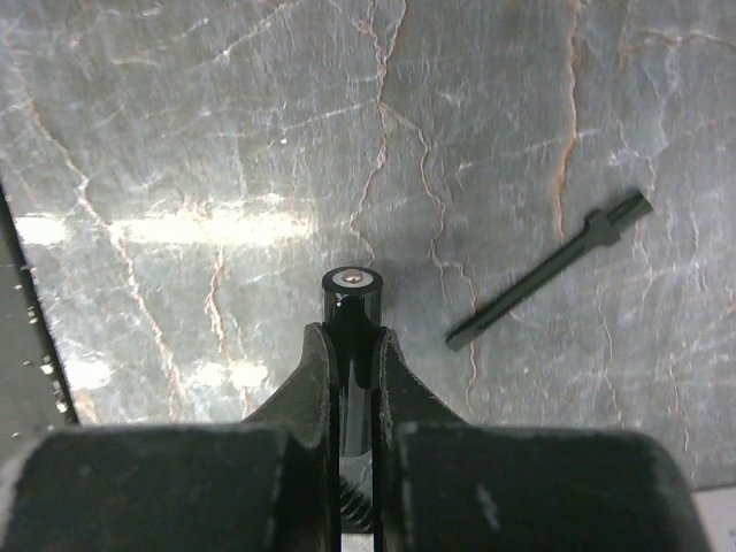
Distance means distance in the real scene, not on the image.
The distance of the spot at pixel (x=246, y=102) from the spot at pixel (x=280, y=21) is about 2.4cm.
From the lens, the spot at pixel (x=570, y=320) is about 16.2cm away.
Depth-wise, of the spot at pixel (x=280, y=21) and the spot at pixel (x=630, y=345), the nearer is the spot at pixel (x=280, y=21).
